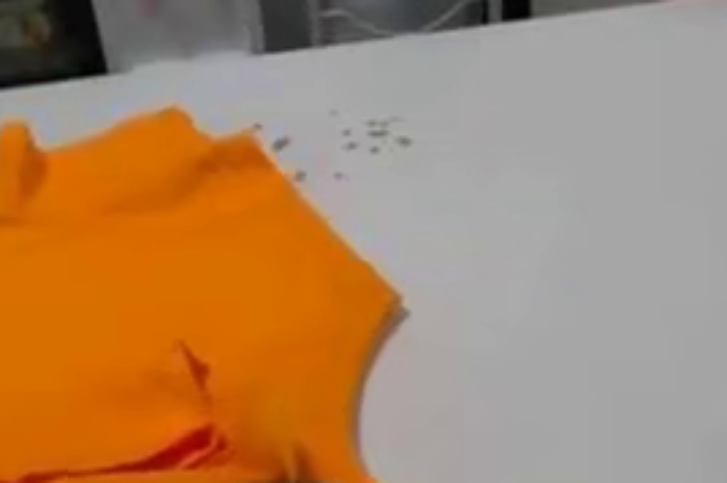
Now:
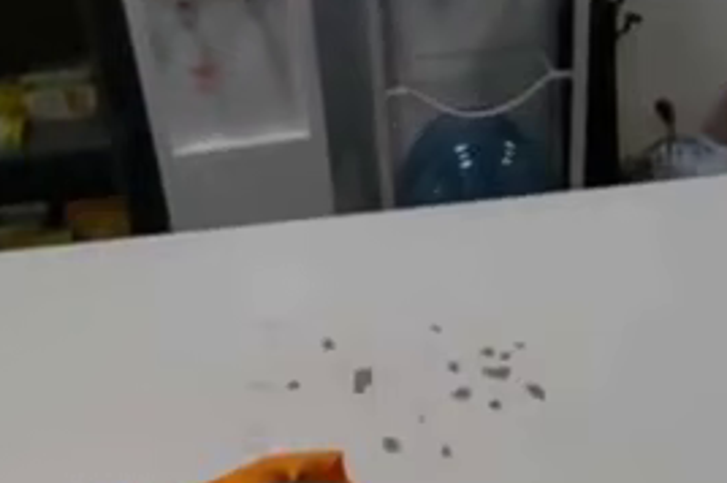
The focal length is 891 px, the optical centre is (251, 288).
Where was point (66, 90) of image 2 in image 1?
[20, 19]
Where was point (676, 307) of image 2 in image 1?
[507, 93]
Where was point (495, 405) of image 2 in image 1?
[373, 151]
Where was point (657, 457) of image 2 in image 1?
[478, 169]
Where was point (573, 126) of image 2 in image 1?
hidden
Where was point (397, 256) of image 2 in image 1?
[310, 76]
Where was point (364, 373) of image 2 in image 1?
[283, 141]
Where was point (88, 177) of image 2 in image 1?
hidden
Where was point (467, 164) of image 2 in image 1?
hidden
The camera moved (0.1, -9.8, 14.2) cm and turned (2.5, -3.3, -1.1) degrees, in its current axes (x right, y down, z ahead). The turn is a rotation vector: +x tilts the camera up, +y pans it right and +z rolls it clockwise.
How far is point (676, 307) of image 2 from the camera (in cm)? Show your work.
In image 1: (507, 93)
Lens distortion: small
With the camera's turn undone = (507, 93) rotated by (-2.5, 3.3, 1.1) degrees = (564, 136)
Shift in y = 136 − 307 = -171 px
Pixels from centre = 136 − 288 = -152 px
Depth = (focal length × move down − pixels from centre × move ahead) ÷ shift = (891 × (-9.8) − (-152) × 14.2) ÷ (-171) = (-8731.8 − (-2158.4)) ÷ (-171) = -6573.4 ÷ (-171) = 38.4 cm
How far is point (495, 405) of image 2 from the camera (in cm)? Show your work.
In image 1: (373, 151)
Lens distortion: small
With the camera's turn undone = (373, 151) rotated by (-2.5, 3.3, 1.1) degrees = (427, 192)
Shift in y = 192 − 405 = -213 px
Pixels from centre = 192 − 288 = -96 px
Depth = (focal length × move down − pixels from centre × move ahead) ÷ shift = (891 × (-9.8) − (-96) × 14.2) ÷ (-213) = (-8731.8 − (-1363.2)) ÷ (-213) = -7368.6 ÷ (-213) = 34.6 cm
